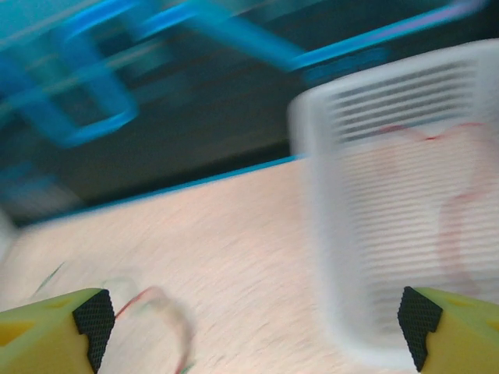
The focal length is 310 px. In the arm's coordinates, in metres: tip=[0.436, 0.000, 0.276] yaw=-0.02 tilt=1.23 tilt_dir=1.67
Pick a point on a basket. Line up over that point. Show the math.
Basket: at (366, 234)
Going straight down, the gripper lands: below the image
Gap right in the image ≈ 0.060 m
Gap up in the image ≈ 0.176 m
Image right, in the arm's axes = (cos(yaw), sin(yaw)) = (cos(-0.02), sin(-0.02)) = (1.000, -0.020)
Image up, in the arm's axes = (-sin(yaw), cos(yaw)) = (0.020, 1.000)
Move = gap right × image right + gap up × image up = 0.060 × (1.000, -0.020) + 0.176 × (0.020, 1.000) = (0.064, 0.175) m
New position = tip + move = (0.436, 0.000) + (0.064, 0.175) = (0.500, 0.175) m
Distance to move = √(0.064² + 0.175²) = 0.186 m
Lined up to begin with (within 0.02 m)? 0.186 ≥ 0.02, so no
